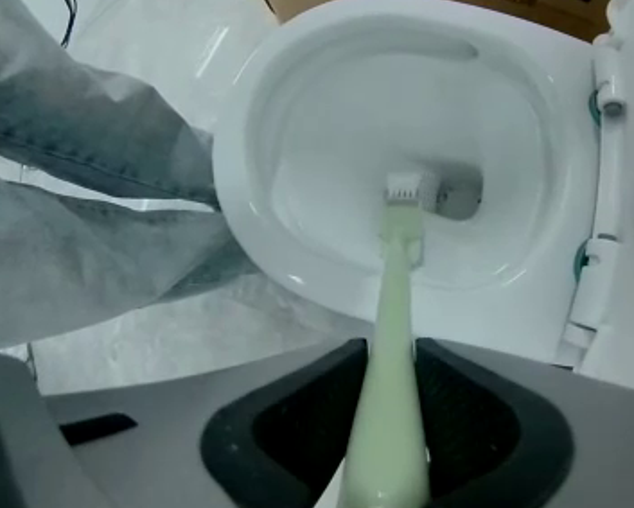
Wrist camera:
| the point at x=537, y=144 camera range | 23.8 centimeters |
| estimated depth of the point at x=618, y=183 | 13.4 centimeters |
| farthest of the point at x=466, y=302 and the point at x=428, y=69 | the point at x=428, y=69 |
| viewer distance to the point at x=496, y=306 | 20.4 centimeters |
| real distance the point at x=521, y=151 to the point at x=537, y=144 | 2.8 centimeters |
